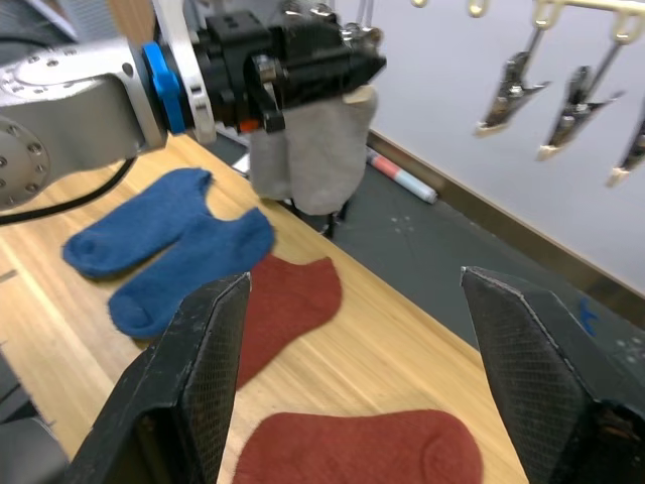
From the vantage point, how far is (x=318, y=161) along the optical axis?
0.414 metres

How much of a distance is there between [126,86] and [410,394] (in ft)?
1.114

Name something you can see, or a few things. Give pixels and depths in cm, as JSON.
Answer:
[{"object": "light grey sock", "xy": [312, 162], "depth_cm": 41.5}]

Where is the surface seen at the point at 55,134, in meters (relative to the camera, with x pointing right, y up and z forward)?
(-0.143, 0.056, 0.209)

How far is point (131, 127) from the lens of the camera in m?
0.232

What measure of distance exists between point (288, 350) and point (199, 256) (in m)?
0.143

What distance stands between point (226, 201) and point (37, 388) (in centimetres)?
26.8

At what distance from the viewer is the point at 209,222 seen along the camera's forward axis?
46.2 cm

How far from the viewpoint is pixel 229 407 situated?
0.082m

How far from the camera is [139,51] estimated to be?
230mm

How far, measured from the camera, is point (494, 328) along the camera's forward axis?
86 mm

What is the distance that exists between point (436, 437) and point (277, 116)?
30.2 centimetres

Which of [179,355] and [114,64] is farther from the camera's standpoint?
[114,64]

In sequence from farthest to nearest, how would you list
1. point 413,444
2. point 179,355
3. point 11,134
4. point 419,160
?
point 419,160, point 413,444, point 11,134, point 179,355

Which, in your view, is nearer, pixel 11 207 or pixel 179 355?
pixel 179 355

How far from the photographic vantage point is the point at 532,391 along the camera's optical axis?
0.070 metres

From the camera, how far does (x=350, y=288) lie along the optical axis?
44.0 cm

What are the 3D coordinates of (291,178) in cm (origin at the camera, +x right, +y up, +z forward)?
(-3.5, 6.8, 44.5)
